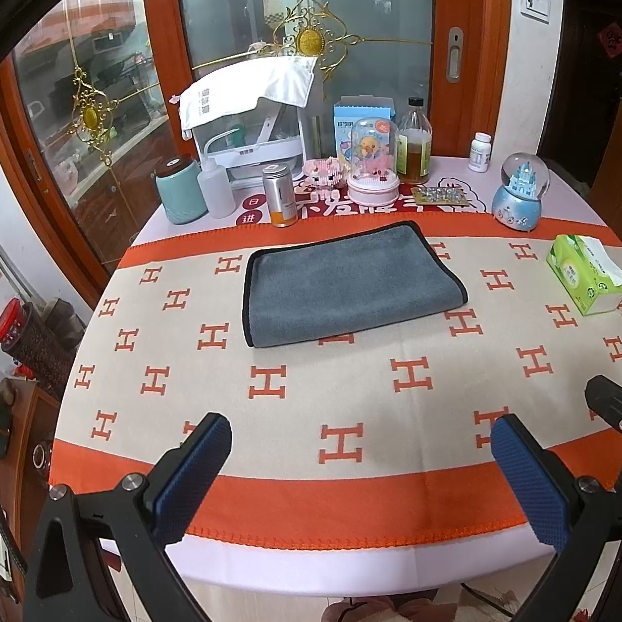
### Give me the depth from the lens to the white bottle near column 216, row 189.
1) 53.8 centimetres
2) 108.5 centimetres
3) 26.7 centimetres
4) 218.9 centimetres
1)

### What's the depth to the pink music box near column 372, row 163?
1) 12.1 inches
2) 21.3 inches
2)

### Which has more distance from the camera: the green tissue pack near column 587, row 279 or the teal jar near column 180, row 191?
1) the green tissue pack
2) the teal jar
2)

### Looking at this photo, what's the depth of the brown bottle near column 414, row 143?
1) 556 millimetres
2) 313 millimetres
1)

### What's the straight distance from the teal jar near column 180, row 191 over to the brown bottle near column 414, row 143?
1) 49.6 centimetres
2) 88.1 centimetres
1)

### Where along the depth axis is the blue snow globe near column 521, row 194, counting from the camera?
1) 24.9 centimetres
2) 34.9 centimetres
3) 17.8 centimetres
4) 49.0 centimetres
4)

